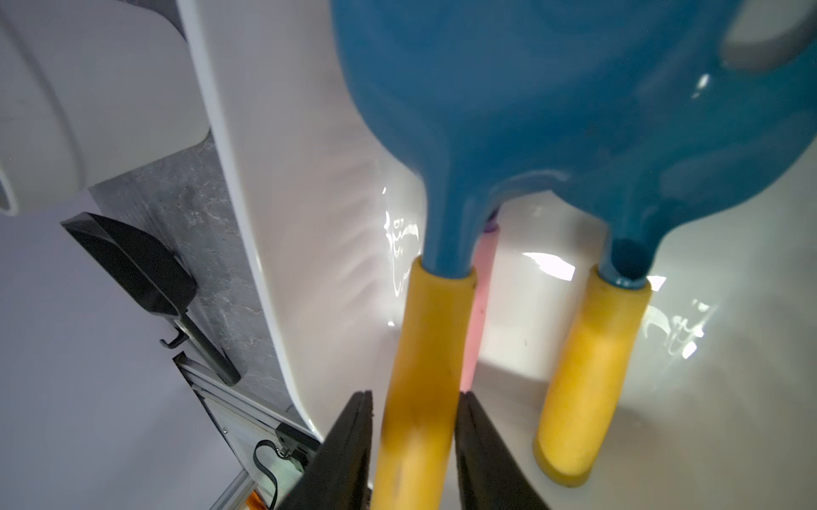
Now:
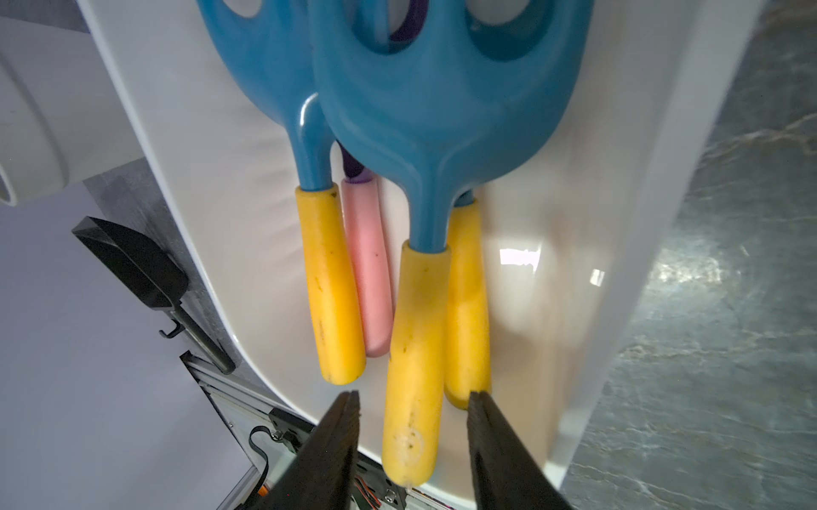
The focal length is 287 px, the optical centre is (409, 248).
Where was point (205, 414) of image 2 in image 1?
[197, 418]
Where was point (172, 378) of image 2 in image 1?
[164, 381]
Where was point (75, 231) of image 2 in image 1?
[65, 223]
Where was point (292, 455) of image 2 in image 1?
[300, 473]
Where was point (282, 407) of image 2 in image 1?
[293, 424]
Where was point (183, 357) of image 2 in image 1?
[176, 359]
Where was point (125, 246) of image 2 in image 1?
[128, 247]
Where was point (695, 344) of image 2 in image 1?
out of view
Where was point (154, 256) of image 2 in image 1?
[160, 259]
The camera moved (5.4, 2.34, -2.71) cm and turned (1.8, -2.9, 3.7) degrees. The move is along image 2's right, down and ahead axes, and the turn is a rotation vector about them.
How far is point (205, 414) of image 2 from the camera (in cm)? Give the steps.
Match in image 1: (197, 418)
Lens distortion: small, but non-square pixels can throw off triangulation
Depth: about 50.4 cm
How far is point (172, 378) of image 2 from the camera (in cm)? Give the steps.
Match in image 1: (164, 381)
Lens distortion: small, but non-square pixels can throw off triangulation
Depth: about 45.7 cm
